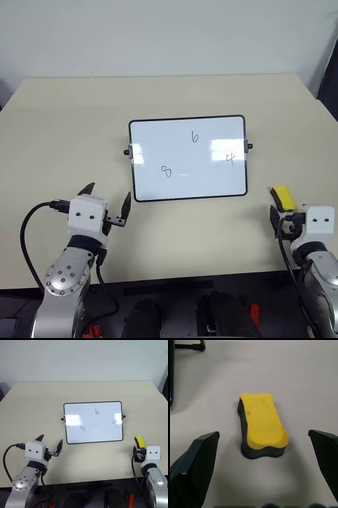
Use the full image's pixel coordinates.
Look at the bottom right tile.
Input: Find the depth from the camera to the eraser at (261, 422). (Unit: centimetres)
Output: Estimated at 11.7 centimetres.
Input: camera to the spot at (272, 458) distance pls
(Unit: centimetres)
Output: 11.9 centimetres, roughly.
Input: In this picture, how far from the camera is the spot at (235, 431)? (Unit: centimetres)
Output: 13.3 centimetres or so.
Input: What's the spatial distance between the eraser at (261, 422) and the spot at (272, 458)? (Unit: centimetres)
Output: Around 3.2 centimetres, point to point.
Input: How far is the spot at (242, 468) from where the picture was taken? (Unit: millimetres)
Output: I'd say 110 millimetres.
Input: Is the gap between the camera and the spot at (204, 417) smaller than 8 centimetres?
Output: no
